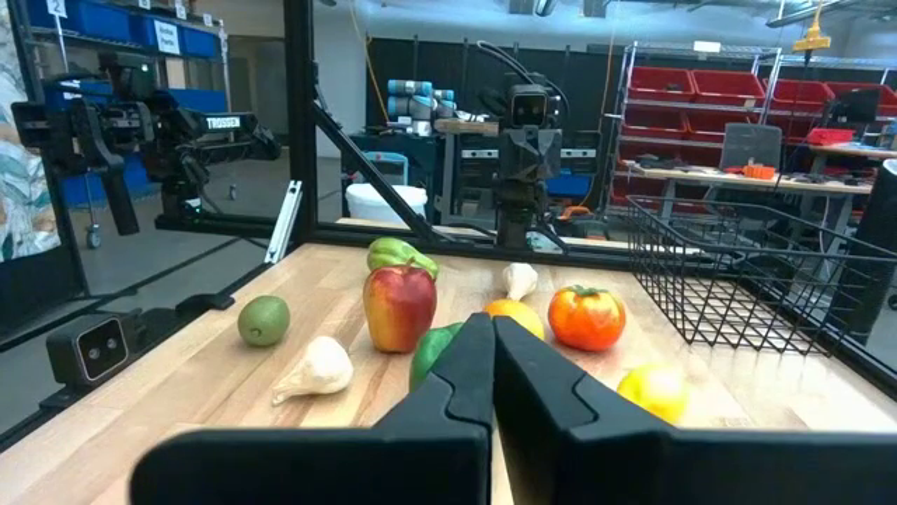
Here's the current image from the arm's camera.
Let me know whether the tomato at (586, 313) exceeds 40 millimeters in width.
Yep
